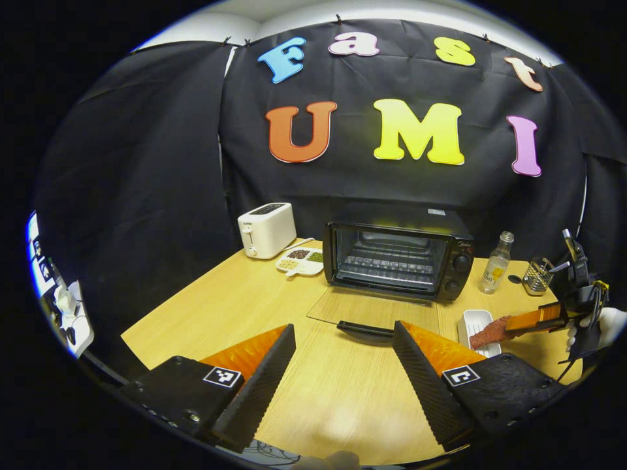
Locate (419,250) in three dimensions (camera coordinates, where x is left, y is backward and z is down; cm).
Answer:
(-30.3, -54.2, 5.0)

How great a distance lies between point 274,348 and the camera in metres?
0.10

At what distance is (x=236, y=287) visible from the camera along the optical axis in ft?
1.74

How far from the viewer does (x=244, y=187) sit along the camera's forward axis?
0.88 m

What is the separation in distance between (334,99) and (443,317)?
2.838 ft

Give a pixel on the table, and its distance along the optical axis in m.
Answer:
[238, 307], 0.450 m

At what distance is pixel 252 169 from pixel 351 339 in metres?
0.79

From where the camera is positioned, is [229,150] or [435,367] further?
[229,150]

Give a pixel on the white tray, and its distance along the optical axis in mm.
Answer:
(472, 324), 291 mm

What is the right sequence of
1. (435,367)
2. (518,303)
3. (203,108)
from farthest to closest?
(203,108)
(518,303)
(435,367)

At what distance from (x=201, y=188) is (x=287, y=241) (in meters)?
0.47

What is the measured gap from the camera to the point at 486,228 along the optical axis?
0.57 meters

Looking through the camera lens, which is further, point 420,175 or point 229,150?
point 229,150

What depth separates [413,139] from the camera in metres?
0.59

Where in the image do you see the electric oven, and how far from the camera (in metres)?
(400, 261), 0.504 metres

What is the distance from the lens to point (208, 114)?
0.67 meters

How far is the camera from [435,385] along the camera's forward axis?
0.06m

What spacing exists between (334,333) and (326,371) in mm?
97

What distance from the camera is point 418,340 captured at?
0.10 meters

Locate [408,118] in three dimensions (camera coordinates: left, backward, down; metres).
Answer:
(-0.308, -0.564, -0.468)
